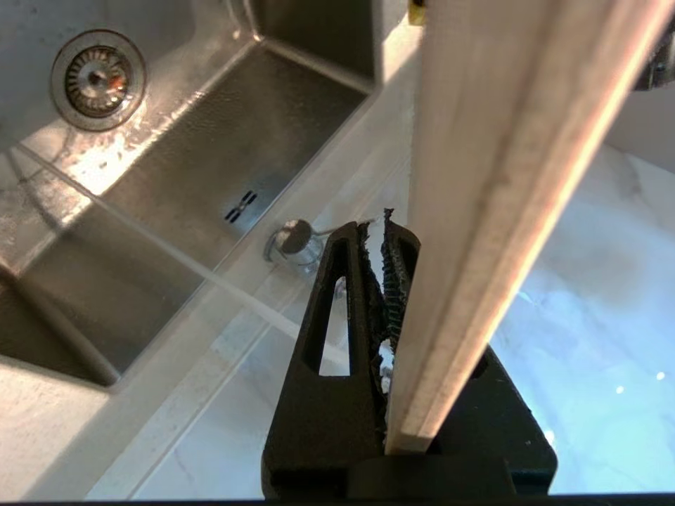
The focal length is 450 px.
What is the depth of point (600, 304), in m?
0.575
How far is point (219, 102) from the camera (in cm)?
63.8
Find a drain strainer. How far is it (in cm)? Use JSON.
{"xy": [98, 64], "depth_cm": 50.5}
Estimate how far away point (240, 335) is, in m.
0.593
